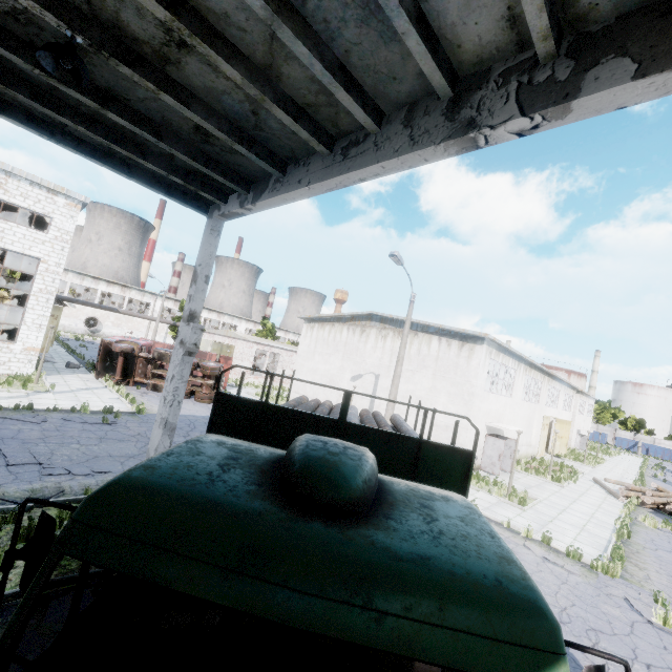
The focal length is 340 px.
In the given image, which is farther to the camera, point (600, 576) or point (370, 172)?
point (600, 576)

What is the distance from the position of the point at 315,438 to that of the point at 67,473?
10.2 meters

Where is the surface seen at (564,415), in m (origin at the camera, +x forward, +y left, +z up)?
(38.88, -26.42, -9.17)

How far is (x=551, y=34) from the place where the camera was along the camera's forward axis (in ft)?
10.4

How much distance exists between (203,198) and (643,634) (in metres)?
15.0

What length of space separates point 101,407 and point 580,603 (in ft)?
65.4

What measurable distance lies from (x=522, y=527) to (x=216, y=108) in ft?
53.5

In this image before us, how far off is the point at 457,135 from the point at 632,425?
93.2 metres

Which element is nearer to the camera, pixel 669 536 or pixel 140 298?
pixel 669 536

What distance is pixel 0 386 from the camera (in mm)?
16062

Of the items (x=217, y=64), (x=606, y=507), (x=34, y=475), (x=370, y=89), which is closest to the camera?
(x=217, y=64)

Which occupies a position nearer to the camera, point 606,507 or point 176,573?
point 176,573

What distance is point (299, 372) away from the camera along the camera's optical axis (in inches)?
1184

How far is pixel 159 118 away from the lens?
19.2 feet

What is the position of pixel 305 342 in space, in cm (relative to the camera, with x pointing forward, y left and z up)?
(3042, 280, -62)

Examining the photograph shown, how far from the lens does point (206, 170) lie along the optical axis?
673 centimetres

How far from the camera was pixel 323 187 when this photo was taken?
582 centimetres

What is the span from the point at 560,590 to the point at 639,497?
1921 cm

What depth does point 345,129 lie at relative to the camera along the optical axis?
5.42m

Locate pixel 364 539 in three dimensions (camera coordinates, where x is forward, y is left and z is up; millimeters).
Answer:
(2047, -176, -1238)

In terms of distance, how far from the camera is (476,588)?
1.86m

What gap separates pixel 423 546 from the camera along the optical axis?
2096mm

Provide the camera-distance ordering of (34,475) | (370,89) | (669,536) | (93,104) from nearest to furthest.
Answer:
(370,89), (93,104), (34,475), (669,536)
